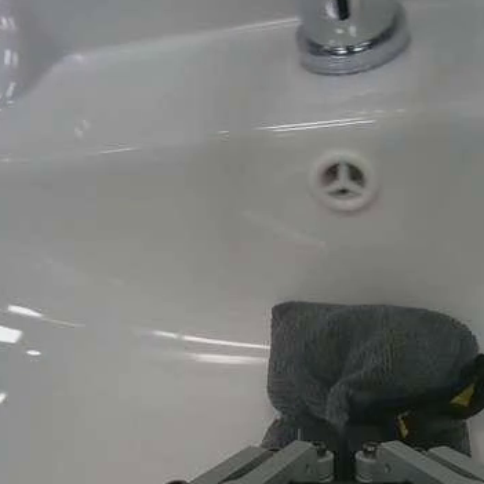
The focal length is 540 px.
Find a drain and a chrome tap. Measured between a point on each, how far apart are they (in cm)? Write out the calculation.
Drain: pixel (342, 182), depth ≈ 21.2 cm
Chrome tap: pixel (352, 31), depth ≈ 21.0 cm
Gap in the image plane ≈ 6.0 cm
Depth gap = 21.2 - 21.0 = 0.2 cm
Distance = sqrt(gap in the image plane^2 + depth gap^2) = sqrt(6.0^2 + 0.2^2) = 6.0 cm
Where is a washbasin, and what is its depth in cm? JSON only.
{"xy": [94, 235], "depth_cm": 25.6}
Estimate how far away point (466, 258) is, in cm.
21.9
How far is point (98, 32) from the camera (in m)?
0.276
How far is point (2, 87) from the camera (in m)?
0.278
